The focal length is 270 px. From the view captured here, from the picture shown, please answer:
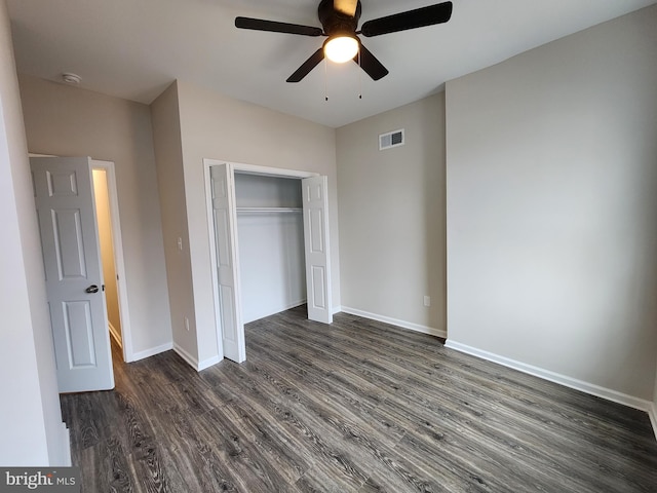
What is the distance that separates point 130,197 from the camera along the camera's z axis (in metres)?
2.92

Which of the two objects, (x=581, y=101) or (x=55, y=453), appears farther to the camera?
(x=581, y=101)

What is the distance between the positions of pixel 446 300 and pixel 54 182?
158 inches

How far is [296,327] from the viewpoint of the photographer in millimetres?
3793

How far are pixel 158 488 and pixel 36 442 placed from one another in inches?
37.9

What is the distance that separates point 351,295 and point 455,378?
1.97 meters

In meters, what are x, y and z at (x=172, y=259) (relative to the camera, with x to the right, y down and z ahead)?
(-1.73, 0.14, 3.02)

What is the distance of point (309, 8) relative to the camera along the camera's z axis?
1.79 m

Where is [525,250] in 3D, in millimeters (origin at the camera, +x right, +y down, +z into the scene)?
(1783, 33, 2463)

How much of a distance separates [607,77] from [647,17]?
37 centimetres

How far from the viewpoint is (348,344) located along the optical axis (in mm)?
3219

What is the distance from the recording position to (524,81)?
235cm

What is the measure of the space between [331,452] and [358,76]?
10.2 feet

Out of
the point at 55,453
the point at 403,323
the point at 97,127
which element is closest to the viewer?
the point at 55,453

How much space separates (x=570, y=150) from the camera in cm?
218

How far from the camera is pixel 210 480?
161 centimetres

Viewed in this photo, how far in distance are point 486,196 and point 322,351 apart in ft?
7.73

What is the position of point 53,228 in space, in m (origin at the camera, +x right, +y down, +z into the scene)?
(-2.39, -0.16, 2.36)

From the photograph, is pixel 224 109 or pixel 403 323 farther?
pixel 403 323

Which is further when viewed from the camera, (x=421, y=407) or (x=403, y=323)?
(x=403, y=323)

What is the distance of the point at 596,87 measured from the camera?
6.72ft

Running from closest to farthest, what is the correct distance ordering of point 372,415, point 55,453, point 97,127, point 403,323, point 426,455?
point 55,453
point 426,455
point 372,415
point 97,127
point 403,323

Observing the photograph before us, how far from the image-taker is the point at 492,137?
2561 mm
